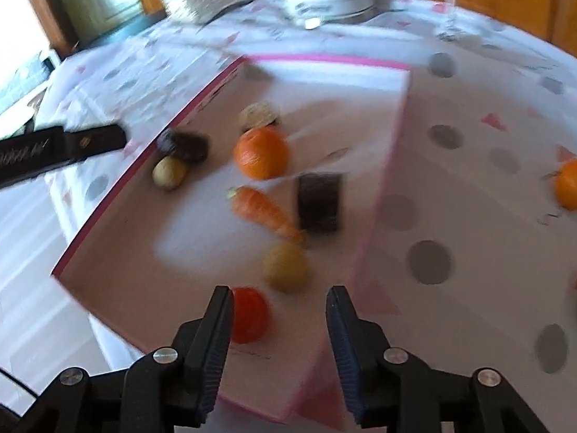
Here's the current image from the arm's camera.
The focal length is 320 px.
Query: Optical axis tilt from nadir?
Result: approx. 37 degrees
